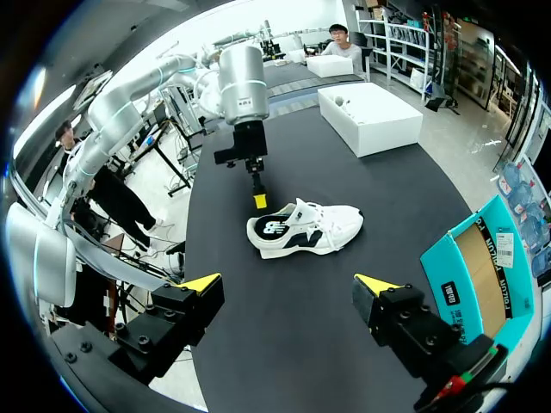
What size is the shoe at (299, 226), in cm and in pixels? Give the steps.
True span ≈ 28.1 cm
Edge pixels: (247, 231), (363, 222)
Apparent span = √((363 − 247)² + (231 − 222)²) = 116 px
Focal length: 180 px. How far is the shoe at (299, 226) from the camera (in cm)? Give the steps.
Depth = focal length × true span ÷ apparent span = 180 × 28.1 ÷ 116 = 43.6 cm
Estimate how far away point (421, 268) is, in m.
0.358
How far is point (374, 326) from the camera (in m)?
0.075
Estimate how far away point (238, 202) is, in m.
0.608
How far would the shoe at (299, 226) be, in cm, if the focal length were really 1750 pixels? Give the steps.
Depth = focal length × true span ÷ apparent span = 1750 × 28.1 ÷ 116 = 423.9 cm
